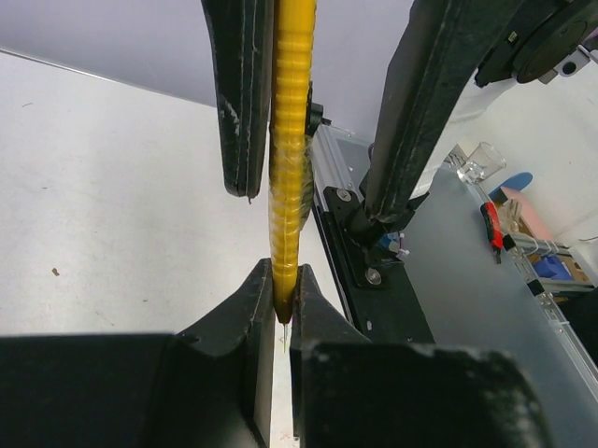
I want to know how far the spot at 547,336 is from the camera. Roughly 714 mm.
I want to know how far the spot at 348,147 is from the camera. Roughly 770 mm.
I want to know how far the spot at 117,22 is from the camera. Roughly 547 mm.
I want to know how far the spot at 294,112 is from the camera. Roughly 90 mm.
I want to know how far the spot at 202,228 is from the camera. Roughly 476 mm.
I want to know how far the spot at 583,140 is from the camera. Roughly 1924 mm.
